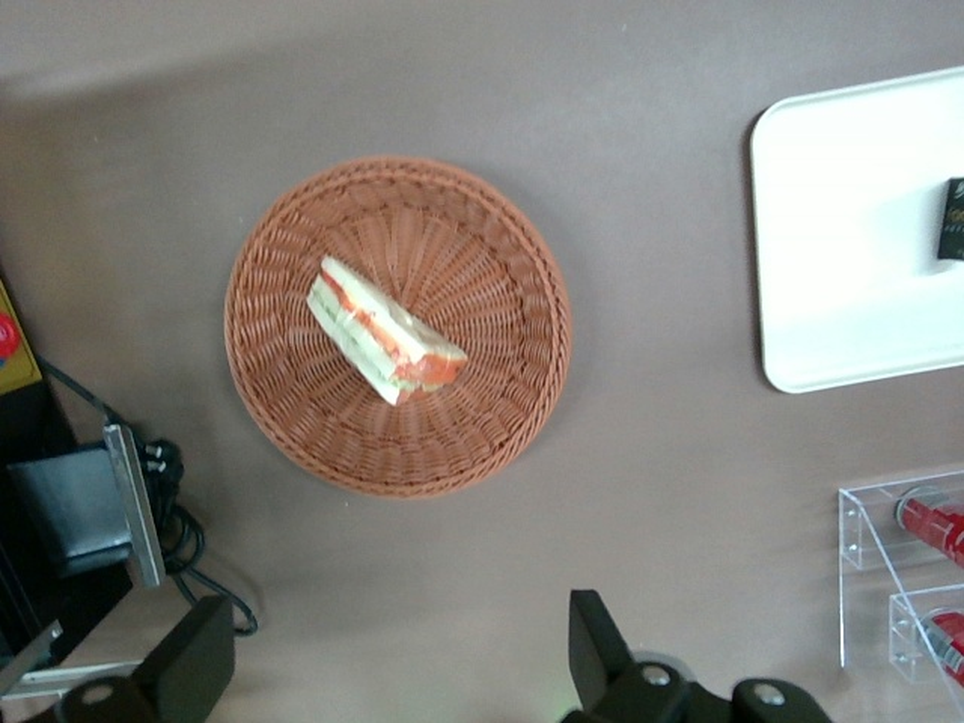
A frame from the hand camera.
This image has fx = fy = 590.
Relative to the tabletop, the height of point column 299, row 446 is 50 millimeters.
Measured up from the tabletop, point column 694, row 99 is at 0 millimeters.
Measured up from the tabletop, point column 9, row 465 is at 64 millimeters.
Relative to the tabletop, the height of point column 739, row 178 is 0 millimeters.
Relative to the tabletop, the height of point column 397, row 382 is 124 millimeters.
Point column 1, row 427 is 61 millimeters above the tabletop.
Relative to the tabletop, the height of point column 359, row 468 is 40 millimeters.
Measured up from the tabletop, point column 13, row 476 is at 64 millimeters.
